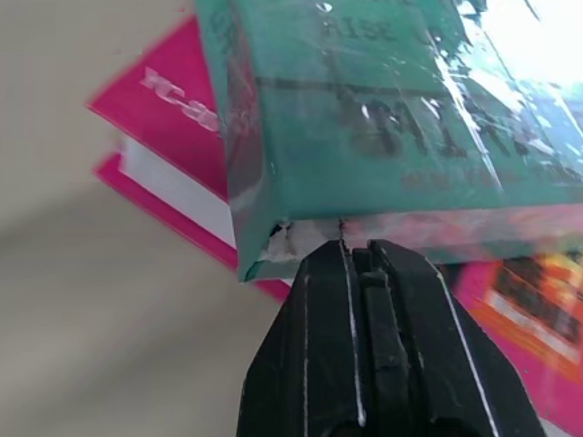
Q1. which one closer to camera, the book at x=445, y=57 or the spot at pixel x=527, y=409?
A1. The spot at pixel x=527, y=409.

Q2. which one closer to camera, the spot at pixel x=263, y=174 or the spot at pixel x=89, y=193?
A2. The spot at pixel x=263, y=174.

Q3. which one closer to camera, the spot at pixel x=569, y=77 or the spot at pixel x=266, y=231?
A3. The spot at pixel x=266, y=231.

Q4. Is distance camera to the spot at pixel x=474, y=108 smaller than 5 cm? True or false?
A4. False.

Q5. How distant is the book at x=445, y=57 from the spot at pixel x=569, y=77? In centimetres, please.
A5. 4.0 cm.

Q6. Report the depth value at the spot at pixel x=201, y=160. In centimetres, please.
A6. 12.6 cm.

